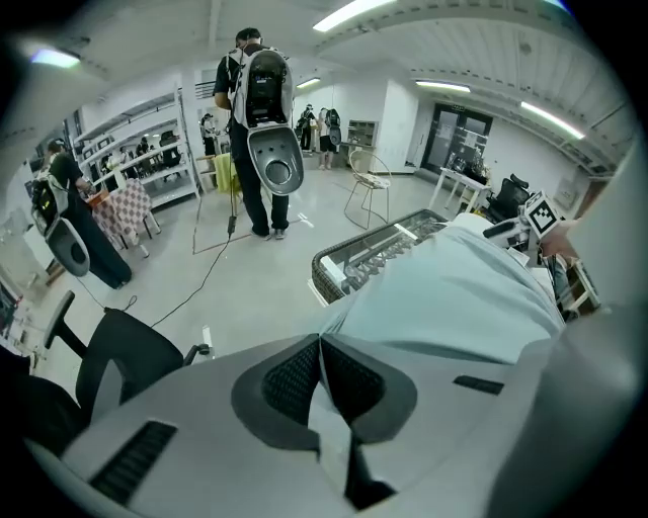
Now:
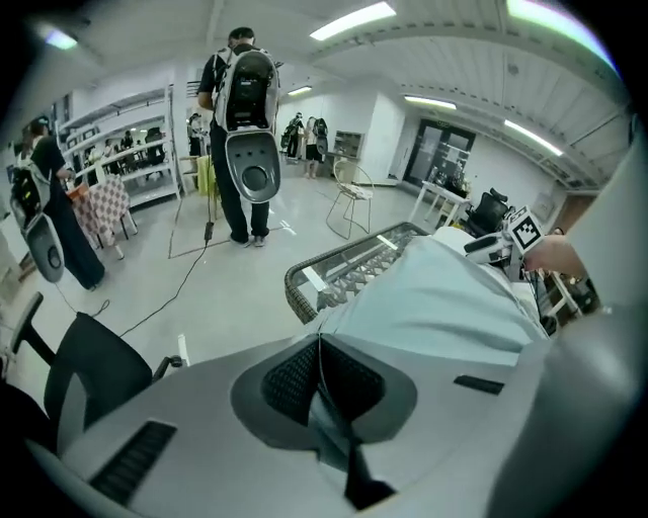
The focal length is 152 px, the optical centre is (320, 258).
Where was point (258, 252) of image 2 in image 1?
[279, 244]
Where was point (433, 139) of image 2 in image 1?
[450, 124]
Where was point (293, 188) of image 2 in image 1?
[309, 180]
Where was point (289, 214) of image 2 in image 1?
[306, 207]
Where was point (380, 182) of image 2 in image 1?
[397, 170]
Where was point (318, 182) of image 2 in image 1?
[334, 173]
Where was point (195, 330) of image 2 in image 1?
[221, 319]
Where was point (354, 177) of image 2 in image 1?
[371, 166]
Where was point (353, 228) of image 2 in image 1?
[372, 217]
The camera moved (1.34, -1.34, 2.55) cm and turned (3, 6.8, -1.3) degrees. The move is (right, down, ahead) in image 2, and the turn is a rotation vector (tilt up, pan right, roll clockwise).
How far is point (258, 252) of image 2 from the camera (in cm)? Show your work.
Same point in image 1: (279, 244)
Lens distortion: small
Corrected for the turn = (279, 244) rotated by (-3, -6.8, 1.3) degrees = (259, 250)
Shift in y = 250 - 252 = -2 px, too small to triangulate
Depth ≈ 130.8 cm
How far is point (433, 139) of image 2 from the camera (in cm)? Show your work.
Same point in image 1: (450, 124)
Lens distortion: too large to triangulate
Depth ≈ 356.8 cm
